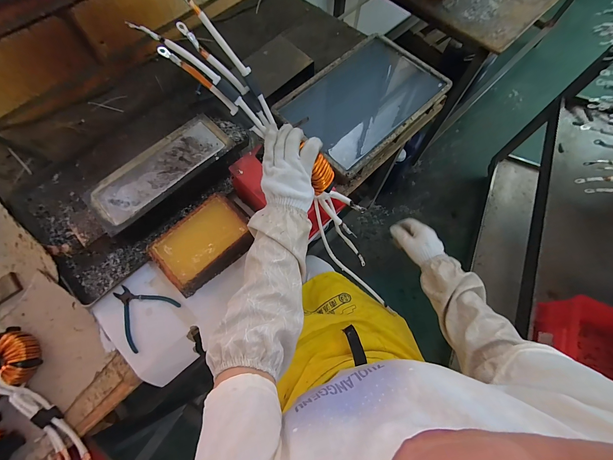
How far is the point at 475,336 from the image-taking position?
41.9 centimetres

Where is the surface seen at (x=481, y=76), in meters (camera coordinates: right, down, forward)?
(1.057, -0.924, 1.595)

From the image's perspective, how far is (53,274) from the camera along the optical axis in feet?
1.967

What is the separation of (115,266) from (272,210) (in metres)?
0.468

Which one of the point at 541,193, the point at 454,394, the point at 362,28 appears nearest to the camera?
the point at 454,394

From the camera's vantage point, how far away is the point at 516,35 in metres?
0.918

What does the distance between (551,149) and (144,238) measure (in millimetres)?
1417

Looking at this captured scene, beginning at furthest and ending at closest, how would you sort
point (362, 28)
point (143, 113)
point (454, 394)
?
point (362, 28) > point (143, 113) > point (454, 394)

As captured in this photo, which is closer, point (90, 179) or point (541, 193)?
point (90, 179)

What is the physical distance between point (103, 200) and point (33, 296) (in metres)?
0.286

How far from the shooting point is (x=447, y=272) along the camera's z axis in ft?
1.568

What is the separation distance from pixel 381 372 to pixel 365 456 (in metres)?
0.103

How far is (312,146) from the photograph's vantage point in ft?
1.356

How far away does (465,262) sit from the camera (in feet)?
4.221

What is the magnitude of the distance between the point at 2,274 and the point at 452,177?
6.227 ft

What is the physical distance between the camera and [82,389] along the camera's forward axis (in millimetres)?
555

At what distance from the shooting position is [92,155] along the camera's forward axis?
0.730m

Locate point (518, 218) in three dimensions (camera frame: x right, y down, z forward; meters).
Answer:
(1.107, -0.059, 1.381)

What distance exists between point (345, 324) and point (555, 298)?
73.5cm

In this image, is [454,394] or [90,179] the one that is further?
[90,179]

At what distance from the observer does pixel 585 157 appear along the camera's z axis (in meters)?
0.928

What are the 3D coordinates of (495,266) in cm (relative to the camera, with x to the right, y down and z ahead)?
(87.8, 16.9, 122.9)

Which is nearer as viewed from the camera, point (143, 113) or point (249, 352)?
point (249, 352)
